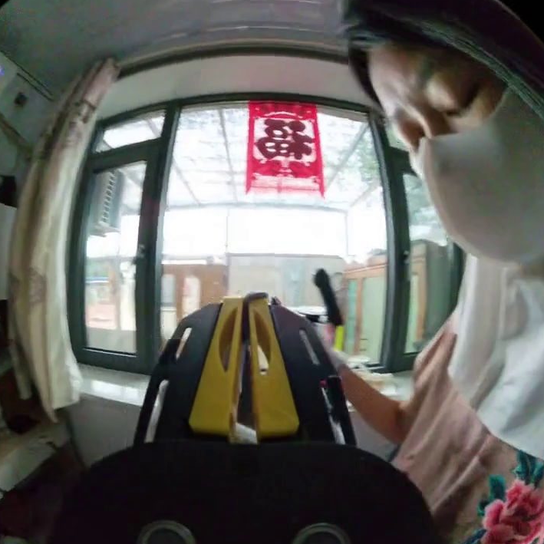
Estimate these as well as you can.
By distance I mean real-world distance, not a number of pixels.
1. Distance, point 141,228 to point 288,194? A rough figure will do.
86 centimetres
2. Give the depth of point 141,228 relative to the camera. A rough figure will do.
107 centimetres
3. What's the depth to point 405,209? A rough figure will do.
119 centimetres
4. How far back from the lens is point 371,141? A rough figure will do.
128 centimetres
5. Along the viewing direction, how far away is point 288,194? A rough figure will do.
121 centimetres
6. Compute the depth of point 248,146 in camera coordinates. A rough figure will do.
121 centimetres
